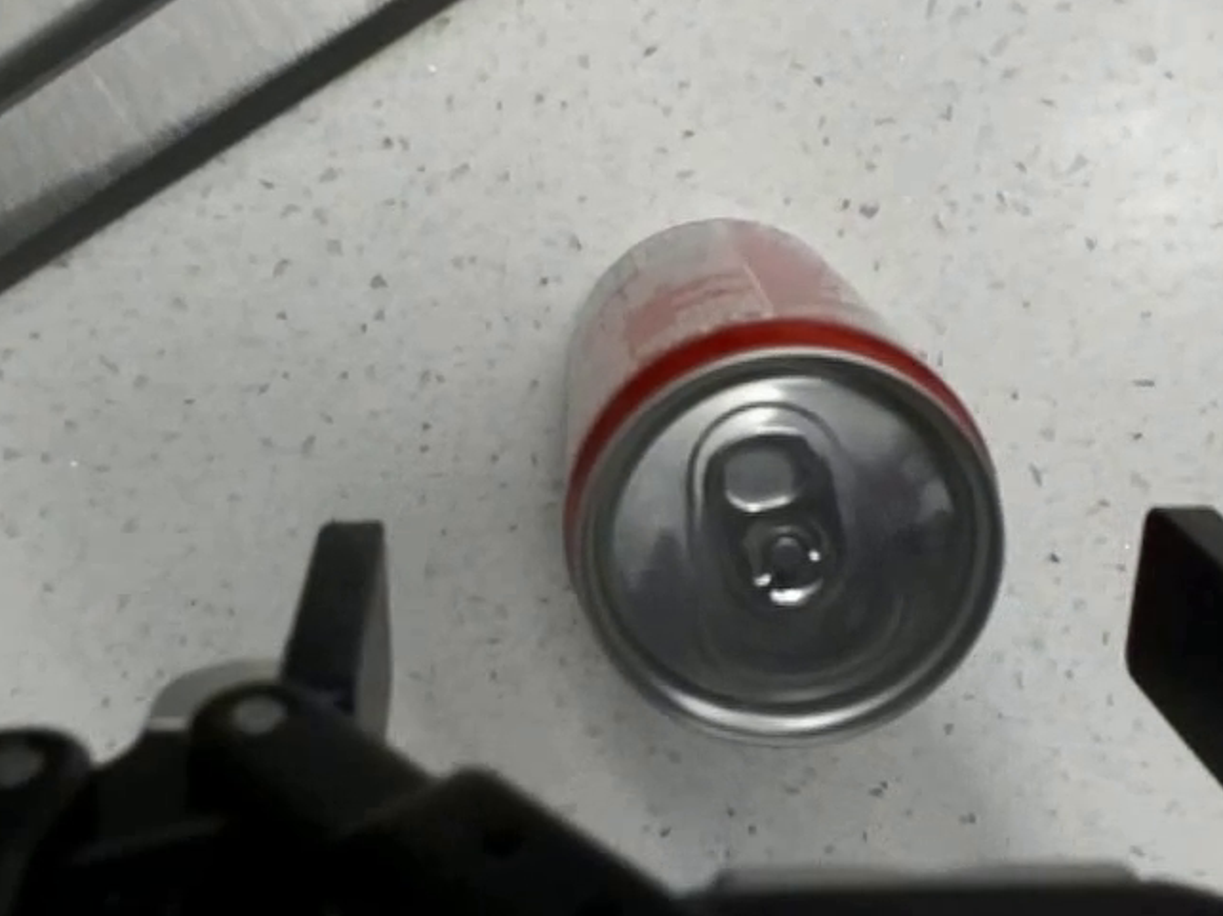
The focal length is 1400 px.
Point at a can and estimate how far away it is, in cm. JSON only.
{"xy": [778, 490], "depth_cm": 18.4}
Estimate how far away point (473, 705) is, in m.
0.30
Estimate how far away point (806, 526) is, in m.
0.18
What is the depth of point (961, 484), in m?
0.18
